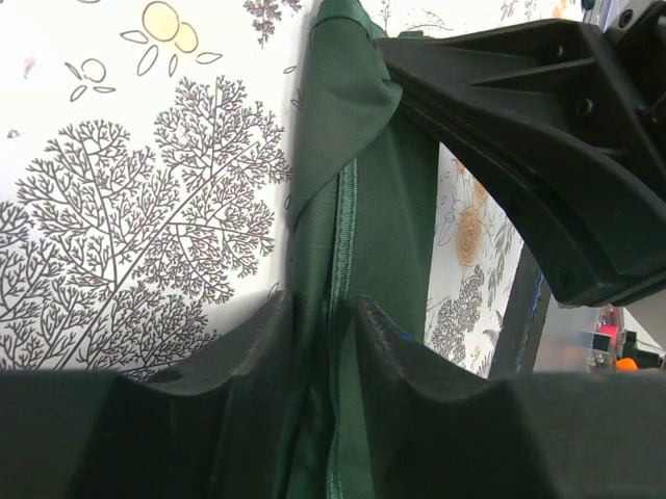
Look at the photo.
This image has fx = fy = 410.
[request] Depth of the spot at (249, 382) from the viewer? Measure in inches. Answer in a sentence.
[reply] In camera coordinates, the spot at (249, 382) has a depth of 3 inches.
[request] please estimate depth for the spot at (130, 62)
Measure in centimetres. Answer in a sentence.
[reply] The depth of the spot at (130, 62) is 10 centimetres.
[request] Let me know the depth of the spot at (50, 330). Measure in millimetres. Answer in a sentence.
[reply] The distance from the camera to the spot at (50, 330) is 97 millimetres.
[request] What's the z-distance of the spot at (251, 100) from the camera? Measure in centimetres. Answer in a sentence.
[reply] The spot at (251, 100) sits 13 centimetres from the camera.
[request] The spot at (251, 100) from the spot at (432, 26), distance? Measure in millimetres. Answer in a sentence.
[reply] The real-world distance between the spot at (251, 100) and the spot at (432, 26) is approximately 134 millimetres.
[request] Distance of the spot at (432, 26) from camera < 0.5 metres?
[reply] yes
